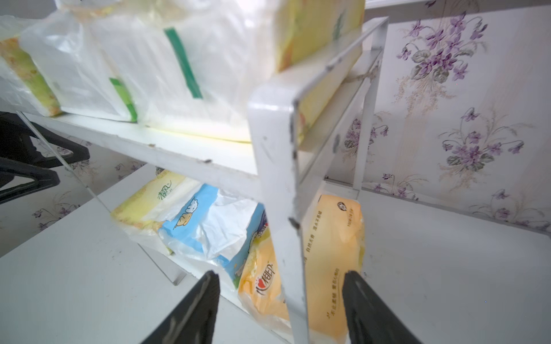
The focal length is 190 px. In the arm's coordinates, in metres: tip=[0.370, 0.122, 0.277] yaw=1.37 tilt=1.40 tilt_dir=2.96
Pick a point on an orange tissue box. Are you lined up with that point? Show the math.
Orange tissue box: at (331, 244)
Spot straight below the gripper: (278, 280)
Offset right in the picture ≈ 0.041 m
Offset up in the picture ≈ 0.063 m
Picture right, in the arm's axes = (cos(yaw), sin(yaw)) = (cos(1.37), sin(1.37)) = (0.199, 0.980)
Picture up, in the arm's axes = (-sin(yaw), cos(yaw)) = (-0.980, 0.199)
Move = offset right · picture right + offset up · picture up = 0.041 · (0.199, 0.980) + 0.063 · (-0.980, 0.199) = (-0.054, 0.053) m
Goal = tip + move = (0.370, 0.122) + (-0.054, 0.053) = (0.316, 0.175) m
Distance to move = √((-0.054)² + 0.053²) = 0.076 m
Lined up (within 0.02 m)? 0.076 ≥ 0.02, so no
